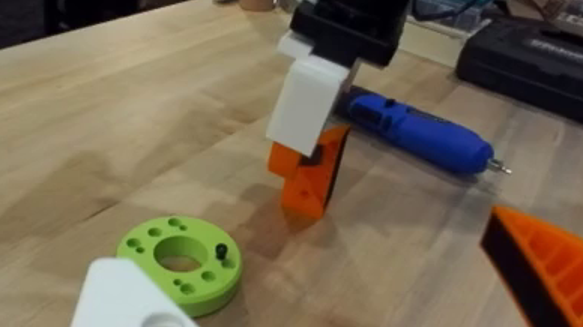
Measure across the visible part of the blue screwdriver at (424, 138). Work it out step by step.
Physical size ≈ 4.1 cm
Endpoints: (417, 154), (435, 118)
Apparent size = √((435 - 417)² + (154 - 118)²) = 40 px
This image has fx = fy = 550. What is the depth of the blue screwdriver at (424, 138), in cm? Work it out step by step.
Depth = focal length · physical size / apparent size = 550 · 4.1 / 40 = 56.4 cm
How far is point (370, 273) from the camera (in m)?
0.425
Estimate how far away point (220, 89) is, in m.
0.655
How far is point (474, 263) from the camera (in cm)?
45.4
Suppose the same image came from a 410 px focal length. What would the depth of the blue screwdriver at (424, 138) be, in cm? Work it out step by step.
Depth = focal length · physical size / apparent size = 410 · 4.1 / 40 = 42.0 cm
